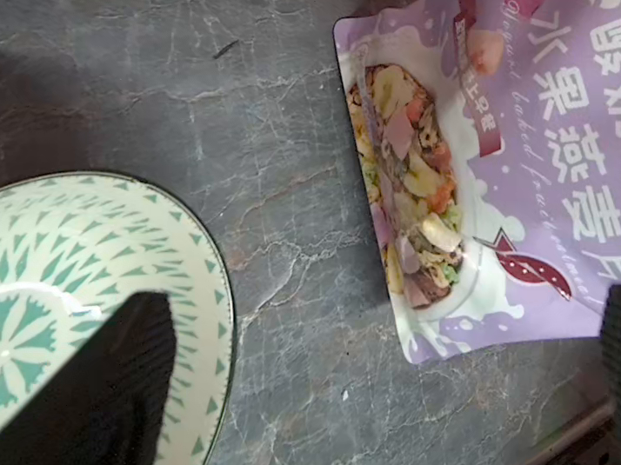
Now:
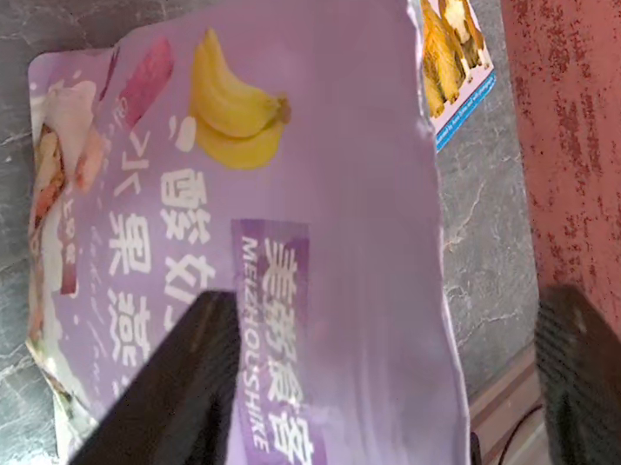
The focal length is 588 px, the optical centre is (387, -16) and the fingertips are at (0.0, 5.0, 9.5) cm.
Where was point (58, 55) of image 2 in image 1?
[356, 20]
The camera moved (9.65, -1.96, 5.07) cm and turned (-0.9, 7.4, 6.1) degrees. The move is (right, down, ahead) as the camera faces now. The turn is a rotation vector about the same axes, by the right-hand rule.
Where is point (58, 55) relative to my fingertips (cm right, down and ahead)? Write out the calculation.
In image 1: (356, 20)
Lens distortion: small
Without the rotation = (356, 20) rotated by (0.9, -7.4, -6.1) degrees = (283, 18)
Shift in x = 283 − 58 = 225 px
Pixels from centre = 283 − 387 = -104 px
Depth = (focal length × move right − pixels from centre × move ahead) ÷ shift = (588 × 9.65 − (-104) × 5.07) ÷ 225 = (5674.2 − (-527.28)) ÷ 225 = 6201.48 ÷ 225 = 27.6 cm
Right of the camera ≈ -15.5 cm
Down from the camera ≈ 3.1 cm
From the fingertips = (right, down, depth) − fingertips = (-15.5, 3.1, 27.6) − (0.0, 5.0, 9.5) = (-15.5, -1.9, 18.1) cm
If I closed now, would that point be between the fingertips? no
